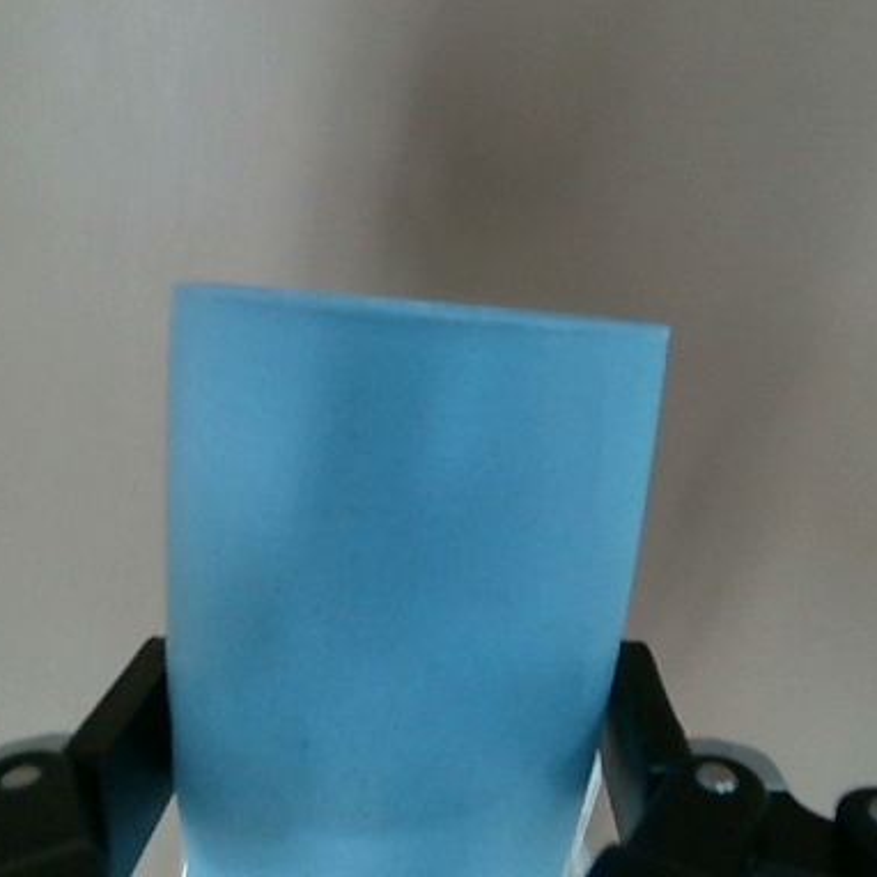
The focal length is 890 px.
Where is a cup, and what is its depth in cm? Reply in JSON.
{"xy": [412, 480], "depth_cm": 10.6}
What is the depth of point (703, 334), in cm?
45.8
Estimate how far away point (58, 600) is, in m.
0.444
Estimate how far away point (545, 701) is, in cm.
12.0
